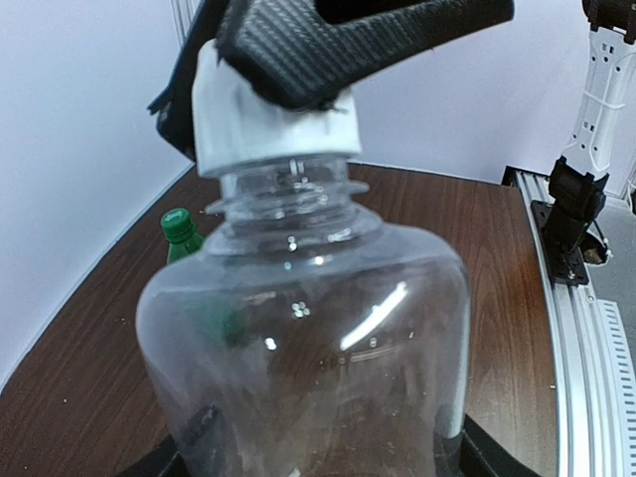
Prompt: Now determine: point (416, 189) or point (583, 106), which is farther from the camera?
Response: point (416, 189)

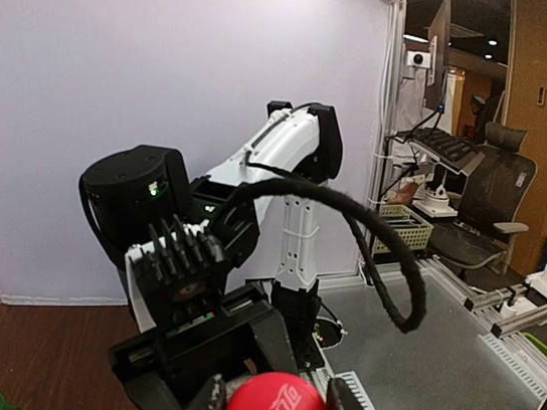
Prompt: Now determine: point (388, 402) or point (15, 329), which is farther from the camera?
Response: point (15, 329)

